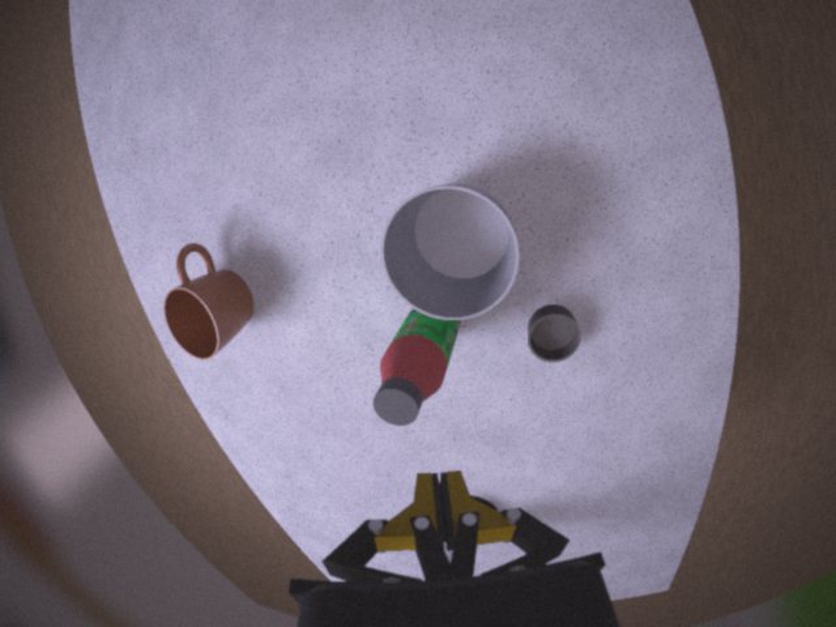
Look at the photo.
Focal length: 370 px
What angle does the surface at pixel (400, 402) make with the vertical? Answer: 90 degrees
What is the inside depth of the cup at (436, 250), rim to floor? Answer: 7.0 cm
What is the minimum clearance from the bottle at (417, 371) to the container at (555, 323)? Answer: 6.1 cm
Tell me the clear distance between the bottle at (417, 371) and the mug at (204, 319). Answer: 17.8 cm
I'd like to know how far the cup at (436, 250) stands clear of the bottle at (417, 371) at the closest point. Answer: 1.3 cm
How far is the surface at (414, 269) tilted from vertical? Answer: 5 degrees
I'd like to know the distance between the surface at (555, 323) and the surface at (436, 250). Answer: 12.4 cm
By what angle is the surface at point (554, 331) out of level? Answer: 0 degrees
